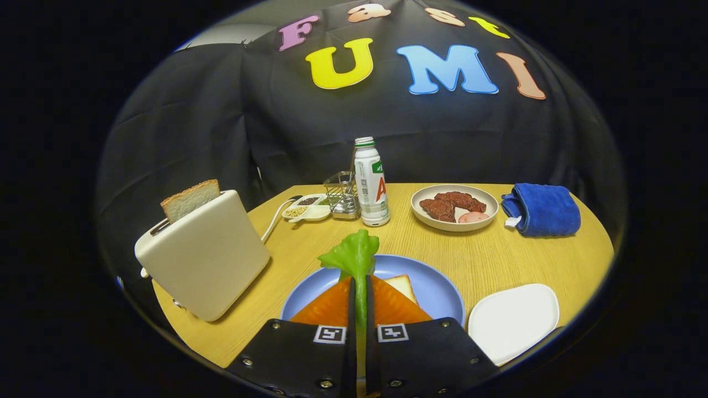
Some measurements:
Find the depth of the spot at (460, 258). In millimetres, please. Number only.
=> 244
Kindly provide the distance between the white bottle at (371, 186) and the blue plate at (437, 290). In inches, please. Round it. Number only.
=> 10
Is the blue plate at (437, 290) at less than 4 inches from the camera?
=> No.
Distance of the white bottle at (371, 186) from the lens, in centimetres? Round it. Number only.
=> 35
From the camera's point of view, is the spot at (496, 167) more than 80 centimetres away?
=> No.
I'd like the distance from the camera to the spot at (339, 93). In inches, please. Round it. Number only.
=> 23
